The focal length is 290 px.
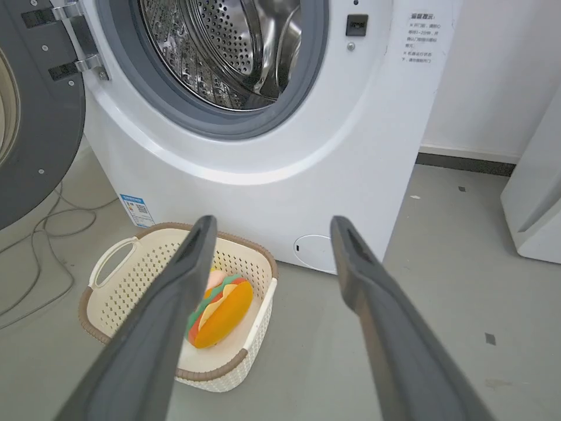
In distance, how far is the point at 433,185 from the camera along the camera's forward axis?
0.861 m

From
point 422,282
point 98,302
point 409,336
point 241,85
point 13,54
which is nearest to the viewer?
point 409,336

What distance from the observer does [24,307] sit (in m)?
0.613

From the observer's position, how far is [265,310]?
0.408 m

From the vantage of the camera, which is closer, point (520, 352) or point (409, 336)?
point (409, 336)

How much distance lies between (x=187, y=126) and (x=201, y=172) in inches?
3.53

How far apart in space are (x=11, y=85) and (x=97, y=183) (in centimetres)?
65.0

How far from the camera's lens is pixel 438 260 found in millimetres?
668

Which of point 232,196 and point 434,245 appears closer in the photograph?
point 232,196

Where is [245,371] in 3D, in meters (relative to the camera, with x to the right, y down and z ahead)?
(-0.055, 0.250, 0.446)

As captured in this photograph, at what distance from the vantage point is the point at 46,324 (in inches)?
22.94

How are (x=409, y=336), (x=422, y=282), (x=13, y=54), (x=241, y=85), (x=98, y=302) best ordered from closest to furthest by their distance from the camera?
(x=409, y=336) < (x=13, y=54) < (x=98, y=302) < (x=422, y=282) < (x=241, y=85)

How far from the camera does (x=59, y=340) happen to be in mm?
557

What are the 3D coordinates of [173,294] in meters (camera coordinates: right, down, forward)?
(-0.029, 0.023, 0.077)

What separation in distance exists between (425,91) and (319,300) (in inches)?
16.92

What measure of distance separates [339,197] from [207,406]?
15.92 inches

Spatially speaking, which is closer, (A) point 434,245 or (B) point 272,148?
(B) point 272,148

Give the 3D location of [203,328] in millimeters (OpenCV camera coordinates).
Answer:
(-131, 198, 481)

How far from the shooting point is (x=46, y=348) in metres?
0.543

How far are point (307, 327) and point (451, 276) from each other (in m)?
0.337

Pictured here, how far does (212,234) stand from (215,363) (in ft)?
1.561

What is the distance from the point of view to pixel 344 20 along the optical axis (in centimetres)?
31.8

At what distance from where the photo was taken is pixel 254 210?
1.800ft
